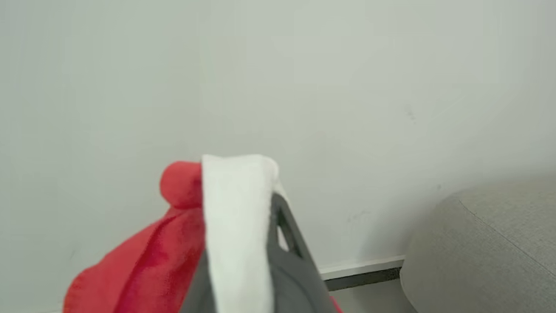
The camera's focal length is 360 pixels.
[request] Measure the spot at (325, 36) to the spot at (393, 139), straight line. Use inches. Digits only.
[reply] 9.9
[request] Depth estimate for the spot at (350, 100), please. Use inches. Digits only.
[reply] 25.7
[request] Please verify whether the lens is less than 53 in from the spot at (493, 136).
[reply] yes
